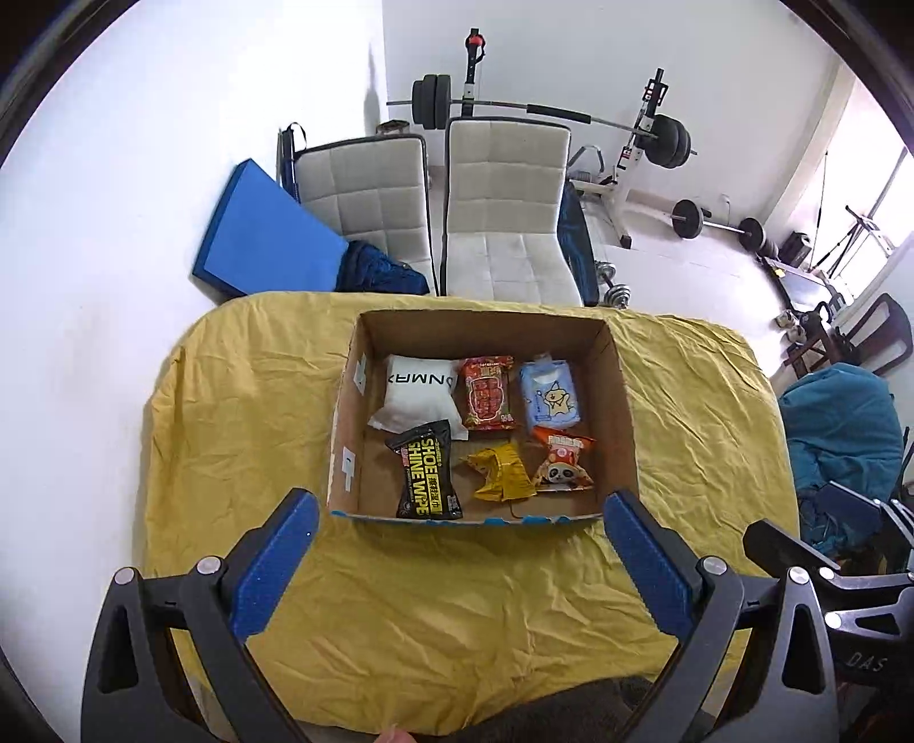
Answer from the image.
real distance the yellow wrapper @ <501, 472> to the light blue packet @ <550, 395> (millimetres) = 125
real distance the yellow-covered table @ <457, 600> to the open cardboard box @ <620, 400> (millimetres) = 306
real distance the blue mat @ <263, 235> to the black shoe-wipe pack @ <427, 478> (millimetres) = 600
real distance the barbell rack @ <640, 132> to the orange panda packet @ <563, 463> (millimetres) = 1873
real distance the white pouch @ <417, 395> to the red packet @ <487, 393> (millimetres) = 93
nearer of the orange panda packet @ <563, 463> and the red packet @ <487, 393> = orange panda packet
